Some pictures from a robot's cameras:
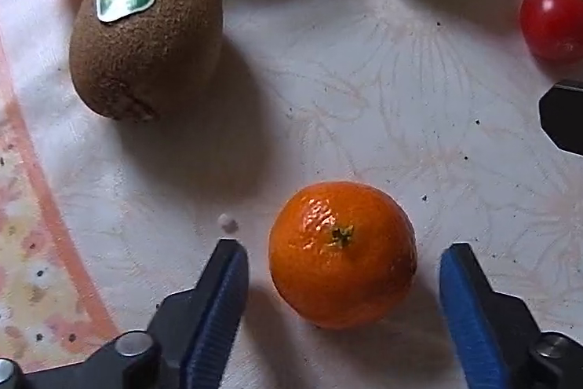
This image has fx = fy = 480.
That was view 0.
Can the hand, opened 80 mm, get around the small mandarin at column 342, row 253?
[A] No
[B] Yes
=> [B]
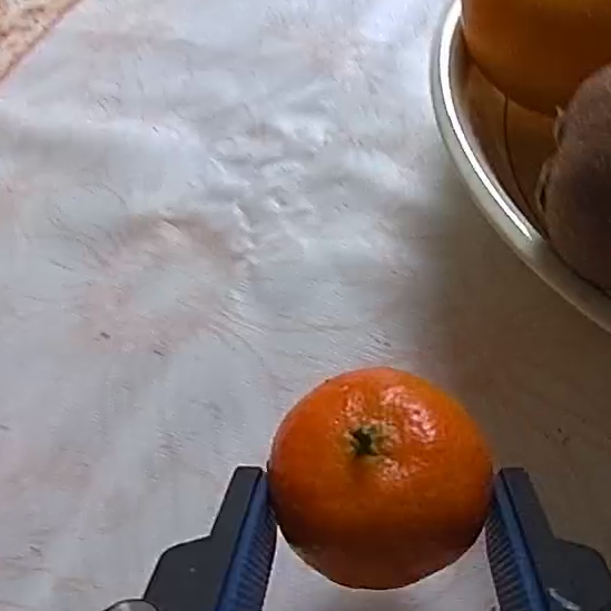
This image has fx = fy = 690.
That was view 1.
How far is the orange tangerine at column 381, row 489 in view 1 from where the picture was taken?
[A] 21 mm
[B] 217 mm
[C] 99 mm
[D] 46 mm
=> [C]
